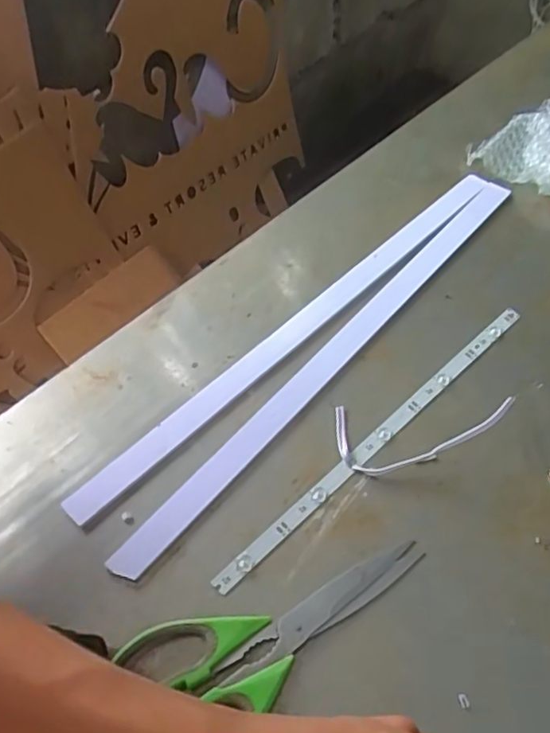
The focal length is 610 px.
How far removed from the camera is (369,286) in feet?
1.923

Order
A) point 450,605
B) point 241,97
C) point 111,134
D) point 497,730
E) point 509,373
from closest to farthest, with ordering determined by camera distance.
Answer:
point 497,730, point 450,605, point 509,373, point 111,134, point 241,97

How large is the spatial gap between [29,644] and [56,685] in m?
0.020

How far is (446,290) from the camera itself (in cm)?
58.2

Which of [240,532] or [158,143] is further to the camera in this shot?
[158,143]

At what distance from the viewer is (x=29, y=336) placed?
1.217m

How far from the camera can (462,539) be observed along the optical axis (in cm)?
44.4

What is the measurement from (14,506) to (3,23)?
0.810m

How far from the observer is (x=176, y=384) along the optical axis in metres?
0.540

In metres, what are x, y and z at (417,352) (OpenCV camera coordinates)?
(0.128, -0.012, 0.541)

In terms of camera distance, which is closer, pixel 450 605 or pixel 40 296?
pixel 450 605

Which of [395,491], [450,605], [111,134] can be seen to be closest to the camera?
[450,605]

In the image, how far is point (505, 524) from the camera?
1.471ft

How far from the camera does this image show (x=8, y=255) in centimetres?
112.6

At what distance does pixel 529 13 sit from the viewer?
1338 millimetres

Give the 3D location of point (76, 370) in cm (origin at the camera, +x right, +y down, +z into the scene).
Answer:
(-18.0, 0.4, 55.7)

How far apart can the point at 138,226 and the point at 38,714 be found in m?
1.199

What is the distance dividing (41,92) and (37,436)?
0.767 m

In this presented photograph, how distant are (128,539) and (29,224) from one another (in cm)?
84.5

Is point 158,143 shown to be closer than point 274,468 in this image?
No

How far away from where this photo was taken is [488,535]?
444 millimetres

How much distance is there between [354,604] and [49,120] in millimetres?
989

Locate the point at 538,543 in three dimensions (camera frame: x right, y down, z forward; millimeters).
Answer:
(193, 129, 439)
